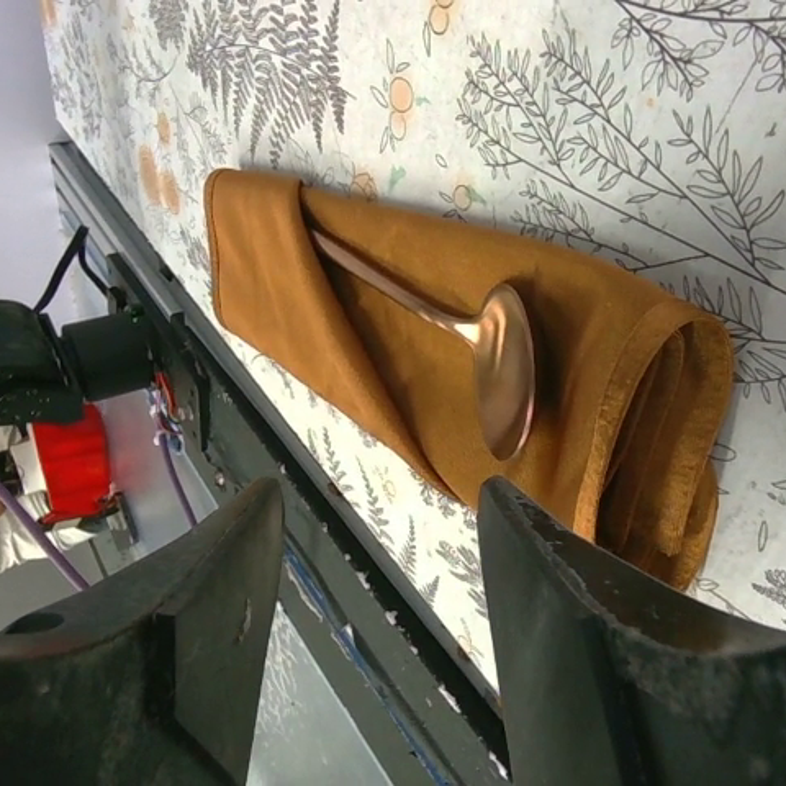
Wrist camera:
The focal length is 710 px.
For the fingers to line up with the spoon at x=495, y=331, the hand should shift three centimetres to the right.
